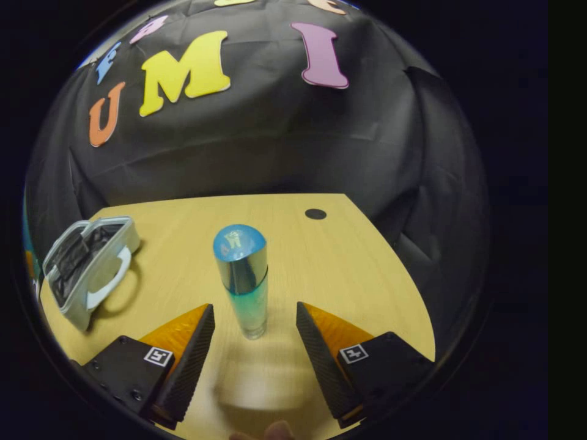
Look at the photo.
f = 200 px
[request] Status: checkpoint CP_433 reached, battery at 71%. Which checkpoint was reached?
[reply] CP_433
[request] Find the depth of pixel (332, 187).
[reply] 25.4 inches
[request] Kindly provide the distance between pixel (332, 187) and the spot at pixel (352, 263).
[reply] 14.9 inches
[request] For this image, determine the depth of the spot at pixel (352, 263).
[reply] 13.1 inches
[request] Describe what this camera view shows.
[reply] A fisheye view of a two-fingered gripper over a light wood table with a blue-capped bottle between its jaws and a light grey-blue handled container to the left, in front of a black sheet with colourful letters.
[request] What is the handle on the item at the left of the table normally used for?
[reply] It's normally used for gripping and carrying the item.
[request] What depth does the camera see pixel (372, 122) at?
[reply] 21.0 inches
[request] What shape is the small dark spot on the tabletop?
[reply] It's a flat, roughly round disc shape, looking oval from this angle.
